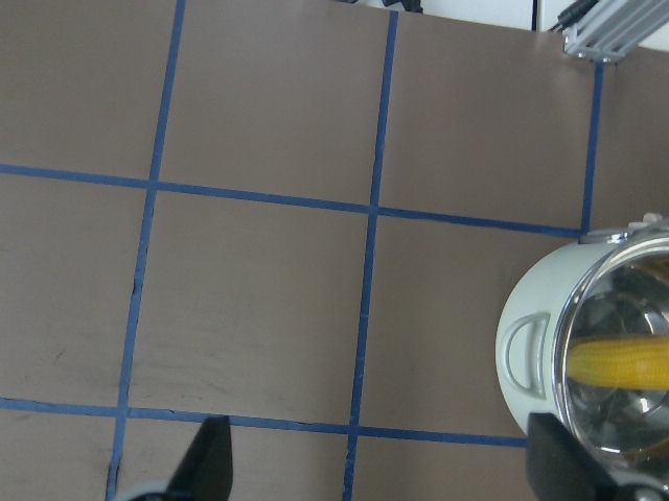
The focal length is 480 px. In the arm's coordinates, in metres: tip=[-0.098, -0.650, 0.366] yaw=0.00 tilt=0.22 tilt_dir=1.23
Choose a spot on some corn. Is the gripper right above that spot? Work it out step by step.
Corn: at (630, 362)
Going straight down, the gripper lands at: (325, 339)
Error right in the picture ≈ 0.278 m
Error up in the picture ≈ -0.020 m
Picture right, in the arm's axes = (cos(yaw), sin(yaw)) = (cos(0.00), sin(0.00)) = (1.000, 0.000)
Picture up, in the arm's axes = (-sin(yaw), cos(yaw)) = (0.000, 1.000)
Move = error right × picture right + error up × picture up = 0.278 × (1.000, 0.000) + (-0.020) × (0.000, 1.000) = (0.278, -0.020) m
New position = tip + move = (-0.098, -0.650) + (0.278, -0.020) = (0.180, -0.670) m
Length of the move = √(0.278² + (-0.020)²) = 0.279 m
Lined up (within 0.02 m)? 0.279 ≥ 0.02, so no
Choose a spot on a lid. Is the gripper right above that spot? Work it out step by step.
Lid: at (612, 339)
Going straight down, the gripper lands at: (325, 339)
Error right in the picture ≈ 0.276 m
Error up in the picture ≈ -0.001 m
Picture right, in the arm's axes = (cos(yaw), sin(yaw)) = (cos(0.00), sin(0.00)) = (1.000, 0.000)
Picture up, in the arm's axes = (-sin(yaw), cos(yaw)) = (0.000, 1.000)
Move = error right × picture right + error up × picture up = 0.276 × (1.000, 0.000) + (-0.001) × (0.000, 1.000) = (0.276, -0.001) m
New position = tip + move = (-0.098, -0.650) + (0.276, -0.001) = (0.178, -0.651) m
Length of the move = √(0.276² + (-0.001)²) = 0.276 m
Lined up (within 0.02 m)? 0.276 ≥ 0.02, so no
